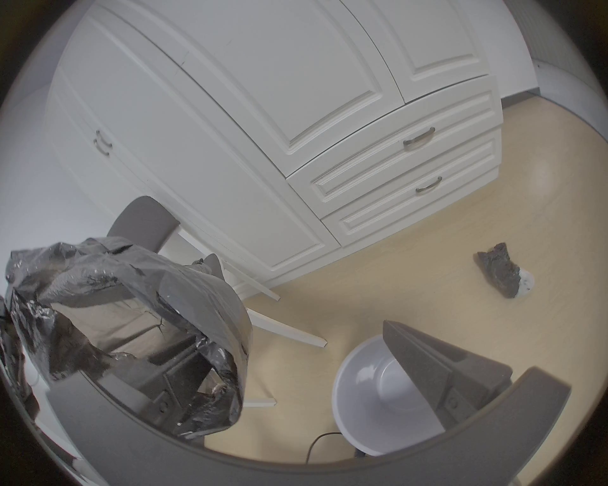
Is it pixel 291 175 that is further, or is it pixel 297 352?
pixel 297 352

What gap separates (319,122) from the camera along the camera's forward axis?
360 mm

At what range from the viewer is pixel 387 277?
559mm

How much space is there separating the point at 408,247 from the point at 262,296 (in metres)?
0.806

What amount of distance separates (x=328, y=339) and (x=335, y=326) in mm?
54

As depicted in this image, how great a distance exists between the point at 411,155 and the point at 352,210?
25.8 centimetres

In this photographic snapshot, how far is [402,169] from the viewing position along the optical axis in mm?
429

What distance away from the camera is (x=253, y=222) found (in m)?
0.582

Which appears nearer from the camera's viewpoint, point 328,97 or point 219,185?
point 328,97

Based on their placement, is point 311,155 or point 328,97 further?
point 311,155

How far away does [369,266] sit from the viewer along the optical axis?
635mm

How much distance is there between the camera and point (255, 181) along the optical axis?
0.470 m

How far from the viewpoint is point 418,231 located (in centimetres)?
57.8

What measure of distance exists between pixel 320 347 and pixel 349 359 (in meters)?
0.328

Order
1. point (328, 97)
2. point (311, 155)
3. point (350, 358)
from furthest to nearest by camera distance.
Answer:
1. point (311, 155)
2. point (328, 97)
3. point (350, 358)

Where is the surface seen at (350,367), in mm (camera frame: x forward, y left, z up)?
(272, -93, -247)

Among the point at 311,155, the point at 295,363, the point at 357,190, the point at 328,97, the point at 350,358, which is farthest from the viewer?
the point at 295,363

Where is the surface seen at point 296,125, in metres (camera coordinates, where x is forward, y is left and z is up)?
(0.363, 0.020, 0.302)

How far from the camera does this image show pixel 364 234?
63.3 centimetres

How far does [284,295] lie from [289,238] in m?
0.356

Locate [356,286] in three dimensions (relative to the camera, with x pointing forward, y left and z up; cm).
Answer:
(61.9, -20.7, -16.9)

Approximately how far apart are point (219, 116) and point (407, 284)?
759mm

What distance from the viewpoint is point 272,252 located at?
2.295 ft
